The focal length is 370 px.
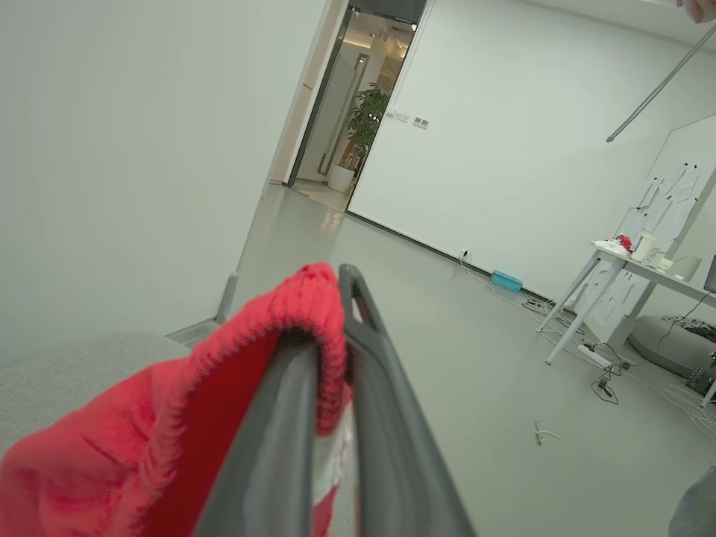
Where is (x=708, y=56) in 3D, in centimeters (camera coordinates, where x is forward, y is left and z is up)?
(298.6, -281.6, 170.0)

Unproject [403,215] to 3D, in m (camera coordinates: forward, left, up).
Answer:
(3.794, -0.466, 0.544)

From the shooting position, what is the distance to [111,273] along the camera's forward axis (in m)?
0.741

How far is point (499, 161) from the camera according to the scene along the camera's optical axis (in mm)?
3488

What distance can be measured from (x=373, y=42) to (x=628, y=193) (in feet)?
9.609

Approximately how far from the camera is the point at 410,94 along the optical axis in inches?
140.22

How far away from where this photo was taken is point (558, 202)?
3.438 m

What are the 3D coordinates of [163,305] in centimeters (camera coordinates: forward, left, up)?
(94.6, 52.7, -10.1)

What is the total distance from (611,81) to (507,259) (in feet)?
5.575

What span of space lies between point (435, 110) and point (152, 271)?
130.64 inches

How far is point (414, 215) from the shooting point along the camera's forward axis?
3.757 meters

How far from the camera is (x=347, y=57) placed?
404.9 centimetres

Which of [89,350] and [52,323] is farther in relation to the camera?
[52,323]

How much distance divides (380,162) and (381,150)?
0.393ft

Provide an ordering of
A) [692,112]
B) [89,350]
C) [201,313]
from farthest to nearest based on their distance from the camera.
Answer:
[692,112] > [201,313] > [89,350]

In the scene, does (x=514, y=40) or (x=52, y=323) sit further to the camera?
(x=514, y=40)

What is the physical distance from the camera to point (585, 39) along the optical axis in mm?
3120

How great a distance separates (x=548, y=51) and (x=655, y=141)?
115.8 cm

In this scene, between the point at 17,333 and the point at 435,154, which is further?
the point at 435,154

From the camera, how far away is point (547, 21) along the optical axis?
3159 mm

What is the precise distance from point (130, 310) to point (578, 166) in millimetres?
3650

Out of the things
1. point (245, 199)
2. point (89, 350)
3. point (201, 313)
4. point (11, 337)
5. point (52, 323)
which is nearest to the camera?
point (89, 350)

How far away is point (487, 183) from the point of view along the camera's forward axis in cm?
355.5
